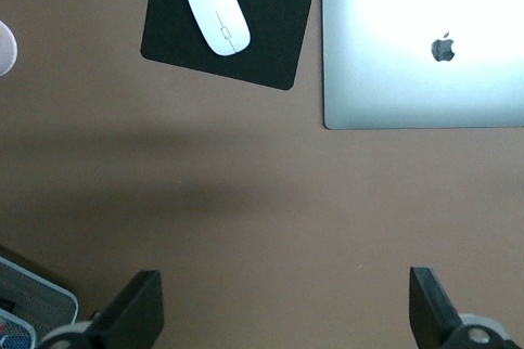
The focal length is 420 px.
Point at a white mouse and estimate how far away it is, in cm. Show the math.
Location: (214, 3)
Edges: (195, 20), (237, 3)
Size in pixels = √((237 − 195)² + (20 − 3)²) = 45 px
Physical size ≈ 5.6 cm
Depth = focal length × physical size / size in pixels = 420 × 5.6 / 45 = 52.3 cm
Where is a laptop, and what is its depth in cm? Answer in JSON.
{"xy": [435, 43], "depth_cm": 53.7}
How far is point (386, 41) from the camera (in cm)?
53.8
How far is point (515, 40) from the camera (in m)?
0.535
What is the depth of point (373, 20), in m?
0.534
